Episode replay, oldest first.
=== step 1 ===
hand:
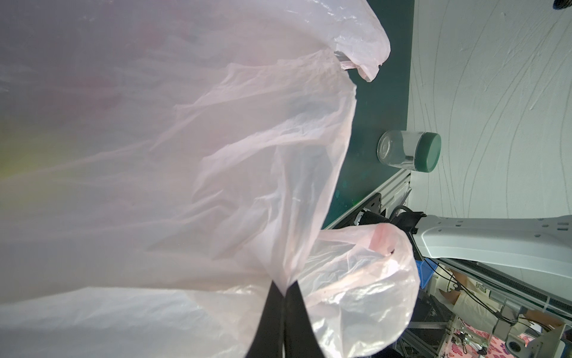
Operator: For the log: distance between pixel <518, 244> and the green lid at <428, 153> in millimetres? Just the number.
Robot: 197
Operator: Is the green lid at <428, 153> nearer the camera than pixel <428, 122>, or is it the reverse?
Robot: green lid at <428, 153>
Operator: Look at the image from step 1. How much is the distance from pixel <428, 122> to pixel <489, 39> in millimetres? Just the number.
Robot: 197
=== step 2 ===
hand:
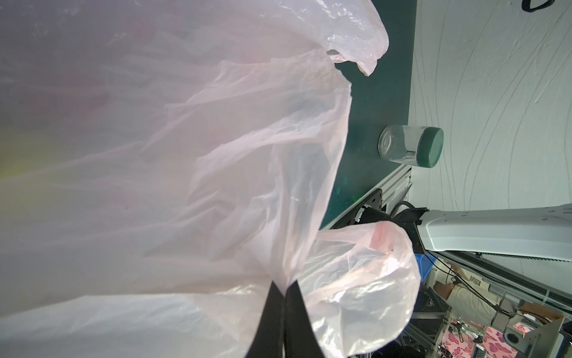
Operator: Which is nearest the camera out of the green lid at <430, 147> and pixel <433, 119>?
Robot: green lid at <430, 147>
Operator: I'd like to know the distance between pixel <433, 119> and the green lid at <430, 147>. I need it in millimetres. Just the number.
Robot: 220
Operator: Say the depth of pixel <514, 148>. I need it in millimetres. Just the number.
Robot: 465
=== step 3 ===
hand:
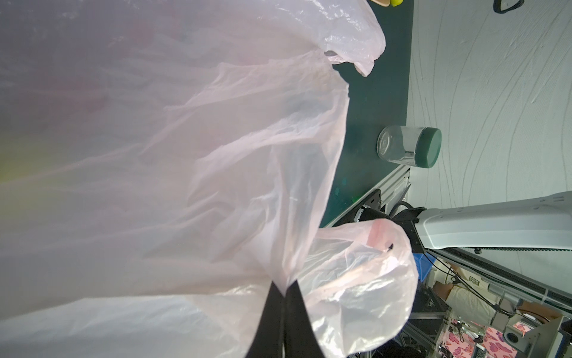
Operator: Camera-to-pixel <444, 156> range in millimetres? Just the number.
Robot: 577
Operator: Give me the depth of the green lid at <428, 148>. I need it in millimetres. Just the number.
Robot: 408
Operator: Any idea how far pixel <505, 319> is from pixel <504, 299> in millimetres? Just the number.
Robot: 71
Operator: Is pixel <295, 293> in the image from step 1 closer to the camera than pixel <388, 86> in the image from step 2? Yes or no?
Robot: Yes.
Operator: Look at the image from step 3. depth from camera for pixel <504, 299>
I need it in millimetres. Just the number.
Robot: 573
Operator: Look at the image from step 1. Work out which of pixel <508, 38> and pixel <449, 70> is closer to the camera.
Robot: pixel <508, 38>
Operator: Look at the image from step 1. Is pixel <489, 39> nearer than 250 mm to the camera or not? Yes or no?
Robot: No.
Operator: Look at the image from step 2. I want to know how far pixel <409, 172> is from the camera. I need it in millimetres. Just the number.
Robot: 663
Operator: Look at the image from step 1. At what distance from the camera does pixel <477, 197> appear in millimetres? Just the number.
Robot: 551
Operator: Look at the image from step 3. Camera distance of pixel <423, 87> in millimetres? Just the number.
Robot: 550
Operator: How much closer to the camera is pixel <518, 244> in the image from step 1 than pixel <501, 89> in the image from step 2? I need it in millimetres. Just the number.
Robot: 183
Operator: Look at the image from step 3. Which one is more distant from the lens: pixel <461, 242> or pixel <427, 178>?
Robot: pixel <427, 178>
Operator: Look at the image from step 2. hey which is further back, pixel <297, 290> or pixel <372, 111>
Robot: pixel <372, 111>
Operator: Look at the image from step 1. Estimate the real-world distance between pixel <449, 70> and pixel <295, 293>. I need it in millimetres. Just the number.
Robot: 657
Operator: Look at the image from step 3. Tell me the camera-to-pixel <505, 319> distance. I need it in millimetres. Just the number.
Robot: 590
